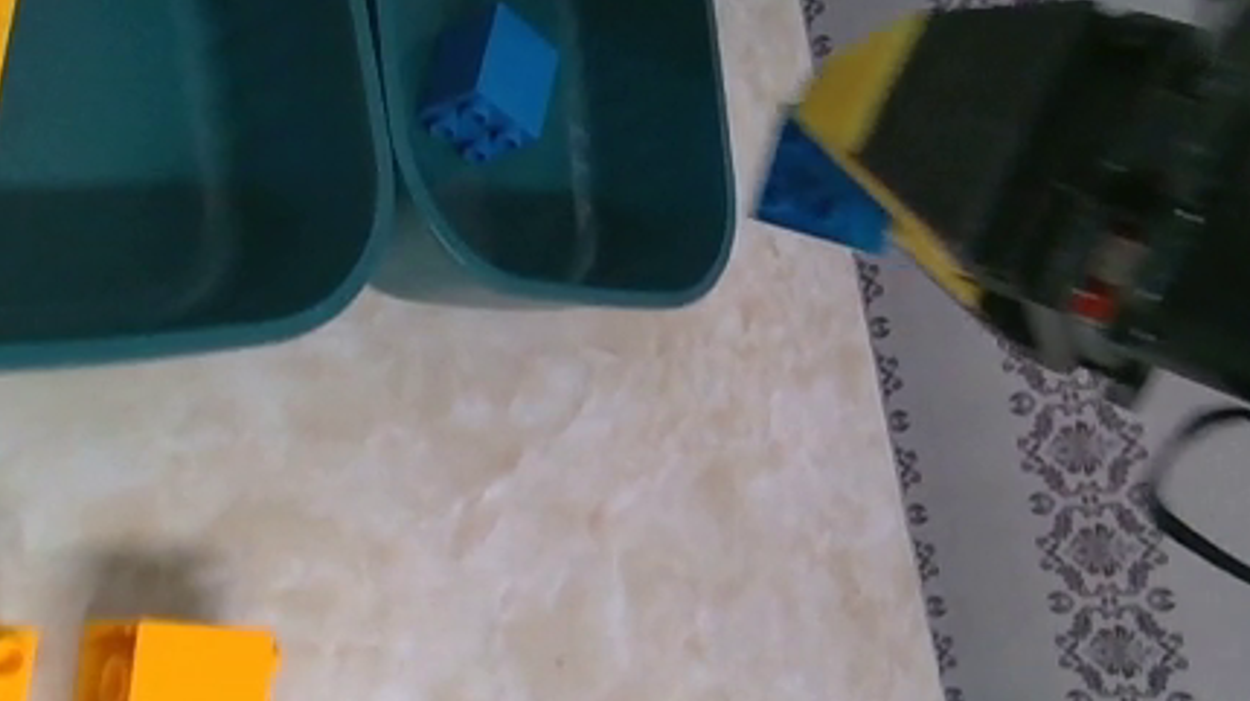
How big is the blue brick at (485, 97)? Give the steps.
Real span: about 5.3 cm
Edges: (468, 159), (511, 11)
Span in the image = sqrt((511 - 468)^2 + (159 - 11)^2) = 154 px
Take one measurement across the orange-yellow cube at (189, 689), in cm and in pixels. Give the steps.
Real span: about 4.9 cm
Edges: (78, 678), (269, 697)
Span in the image = sqrt((269 - 78)^2 + (697 - 678)^2) = 192 px
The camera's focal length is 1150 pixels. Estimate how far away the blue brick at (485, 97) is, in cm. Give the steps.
Distance = focal length * real span / span in the image = 1150 * 5.3 / 154 = 39.6 cm
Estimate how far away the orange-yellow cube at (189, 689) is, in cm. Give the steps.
Distance = focal length * real span / span in the image = 1150 * 4.9 / 192 = 29.3 cm
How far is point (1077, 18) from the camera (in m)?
0.24
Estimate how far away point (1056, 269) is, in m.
0.23
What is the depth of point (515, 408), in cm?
42.6
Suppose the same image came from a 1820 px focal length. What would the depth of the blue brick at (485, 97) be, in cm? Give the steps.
Distance = focal length * real span / span in the image = 1820 * 5.3 / 154 = 62.6 cm
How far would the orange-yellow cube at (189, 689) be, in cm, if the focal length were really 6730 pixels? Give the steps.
Distance = focal length * real span / span in the image = 6730 * 4.9 / 192 = 171.8 cm
